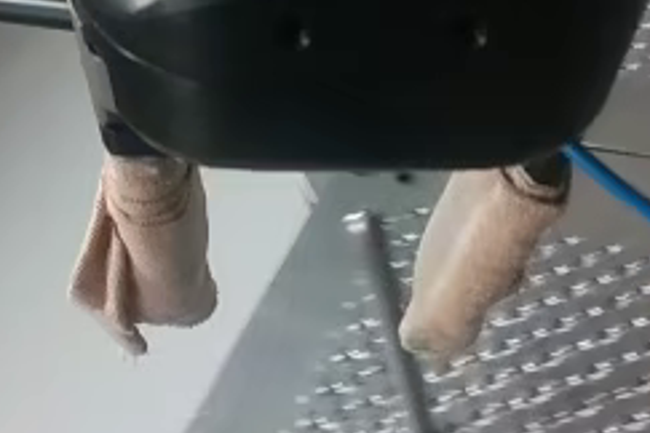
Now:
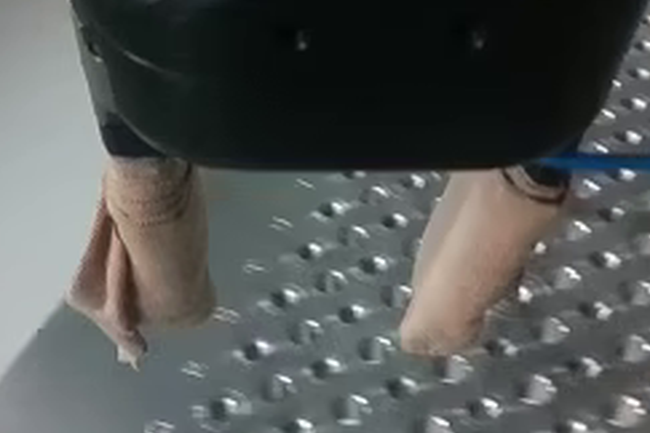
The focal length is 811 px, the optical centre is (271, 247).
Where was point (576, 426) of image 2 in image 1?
out of view
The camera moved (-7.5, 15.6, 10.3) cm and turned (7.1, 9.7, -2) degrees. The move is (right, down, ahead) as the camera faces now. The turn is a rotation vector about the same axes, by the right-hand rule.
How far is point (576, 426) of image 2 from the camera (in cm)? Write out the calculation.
In image 1: out of view, so can't triangulate
Estimated depth: about 19.0 cm
